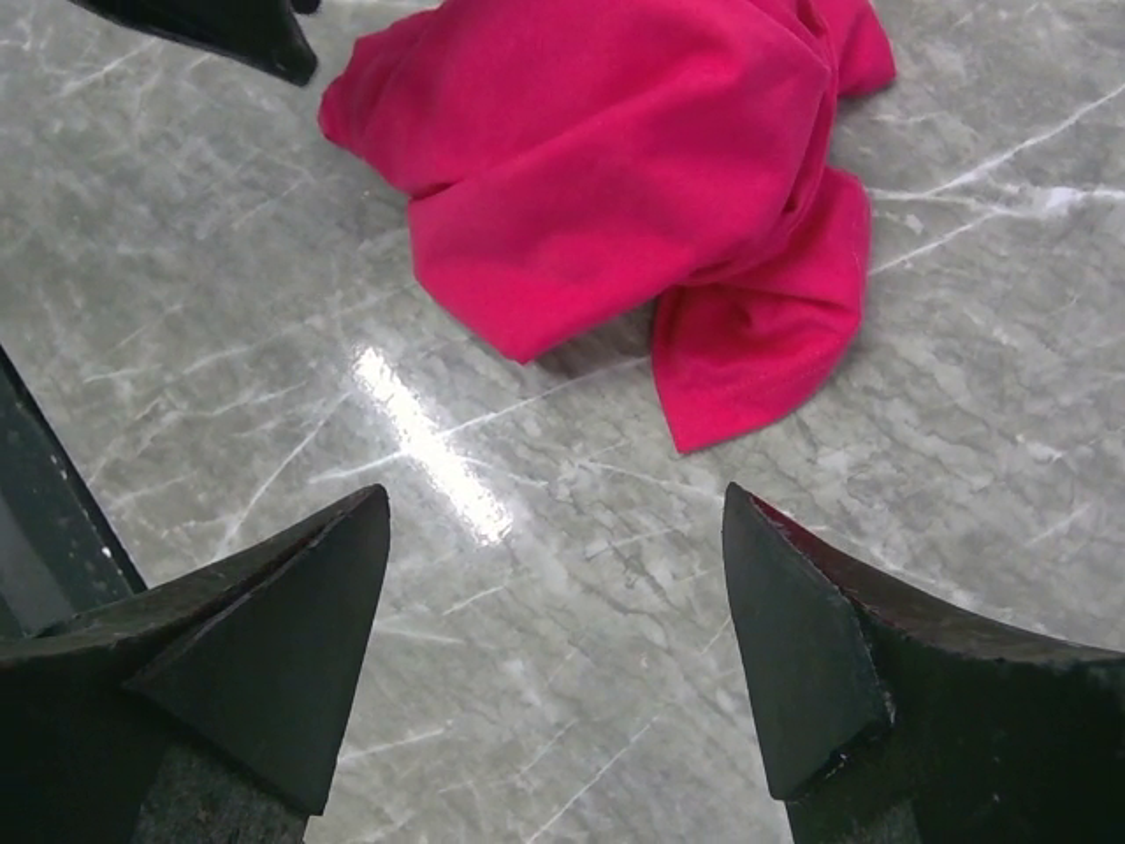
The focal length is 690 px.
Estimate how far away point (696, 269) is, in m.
0.247
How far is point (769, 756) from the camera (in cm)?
11.2
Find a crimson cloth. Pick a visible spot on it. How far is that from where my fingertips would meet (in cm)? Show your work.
Where the fingertips would meet: pixel (550, 504), depth ≈ 14.9 cm
Crimson cloth: pixel (600, 157), depth ≈ 23.1 cm
Ahead = object depth - fingertip depth = 23.1 - 14.9 = 8.2 cm
Right of the fingertips ≈ 1.4 cm
Down from the fingertips ≈ -10.6 cm
Total distance = √(ahead² + right² + down²) = √(8.2² + 1.4² + (-10.6)²) = 13.5 cm
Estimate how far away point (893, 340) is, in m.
0.287
